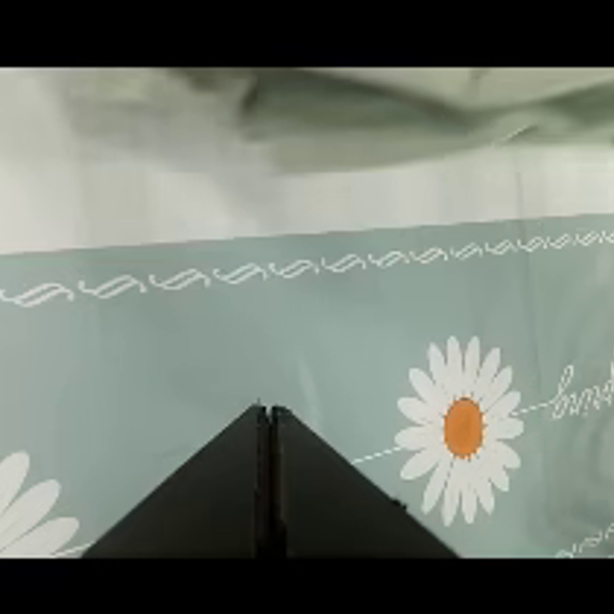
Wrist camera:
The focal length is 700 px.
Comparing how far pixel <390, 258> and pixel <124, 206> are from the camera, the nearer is pixel <124, 206>.
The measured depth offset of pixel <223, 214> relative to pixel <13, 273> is 6.1 centimeters.
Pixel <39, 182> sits 30.2 centimeters from the camera.
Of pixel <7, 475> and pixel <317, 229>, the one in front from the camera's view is pixel <7, 475>.
